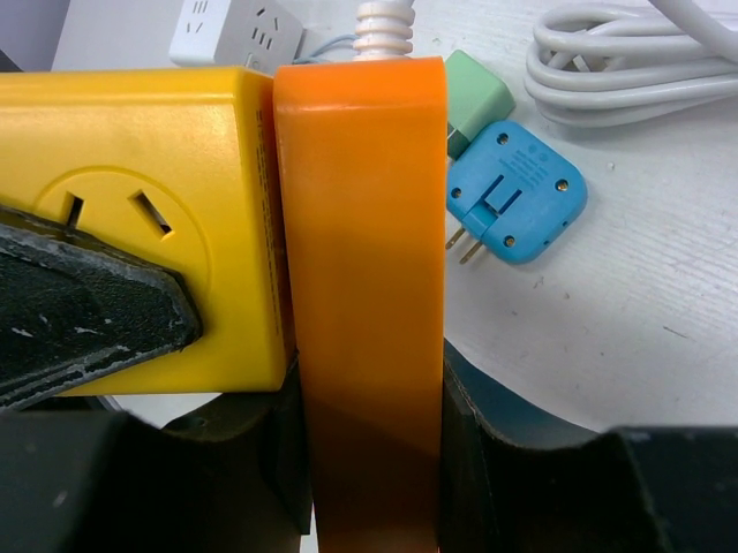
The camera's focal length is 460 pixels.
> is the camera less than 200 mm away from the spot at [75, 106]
Yes
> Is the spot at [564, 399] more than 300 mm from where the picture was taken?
No
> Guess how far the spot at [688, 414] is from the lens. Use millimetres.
194 mm
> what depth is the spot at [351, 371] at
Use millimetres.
93 mm
